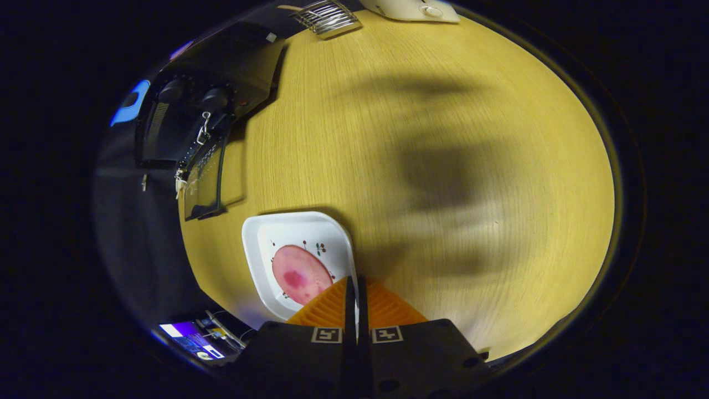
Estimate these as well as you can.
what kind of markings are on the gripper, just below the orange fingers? black and white square tags
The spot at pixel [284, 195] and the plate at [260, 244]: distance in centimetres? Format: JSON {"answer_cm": 7.8}
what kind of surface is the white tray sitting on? a light wood-look tabletop
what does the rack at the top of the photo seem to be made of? shiny metal
